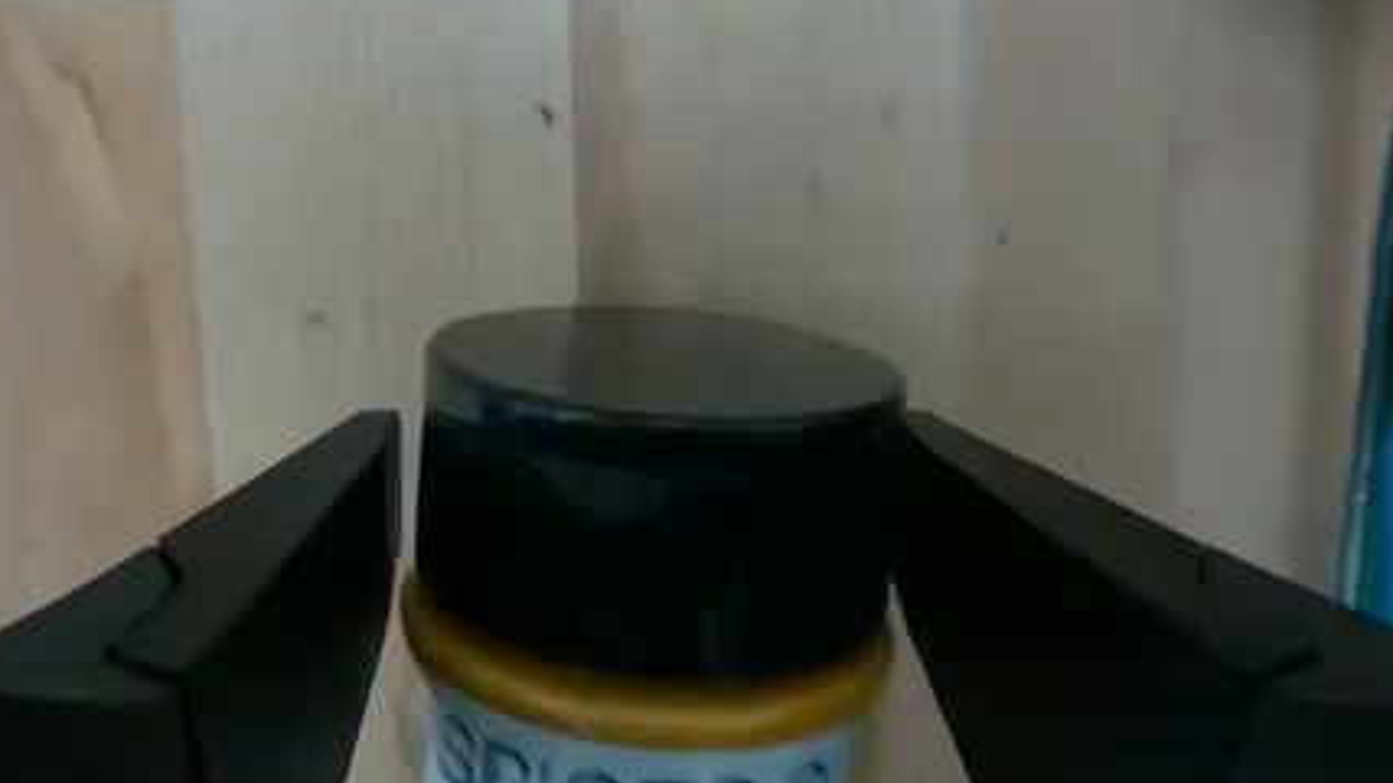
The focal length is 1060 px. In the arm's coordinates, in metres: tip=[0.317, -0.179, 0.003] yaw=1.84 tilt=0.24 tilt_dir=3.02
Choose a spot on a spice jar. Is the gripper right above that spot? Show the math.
Spice jar: at (647, 569)
Spot straight below the gripper: (648, 451)
Gap right in the image ~ -0.005 m
Gap up in the image ~ -0.001 m
Image right, in the arm's axes = (cos(yaw), sin(yaw)) = (cos(1.84), sin(1.84)) = (-0.266, 0.964)
Image up, in the arm's axes = (-sin(yaw), cos(yaw)) = (-0.964, -0.266)
Move = gap right * image right + gap up * image up = -0.005 * (-0.266, 0.964) + (-0.001) * (-0.964, -0.266) = (0.002, -0.005) m
Target = tip + move = (0.317, -0.179) + (0.002, -0.005) = (0.319, -0.184) m
Distance to move = sqrt(0.002**2 + (-0.005)**2) = 0.005 m
Lined up (within 0.02 m)? 0.005 < 0.02, so yes
